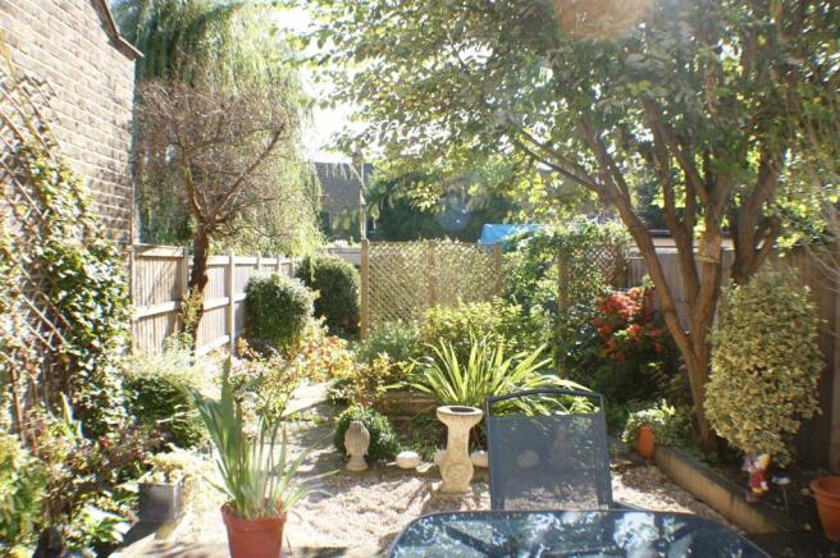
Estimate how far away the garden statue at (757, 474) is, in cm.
520.0
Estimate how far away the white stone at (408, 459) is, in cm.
610.0
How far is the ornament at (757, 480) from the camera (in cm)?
520.0
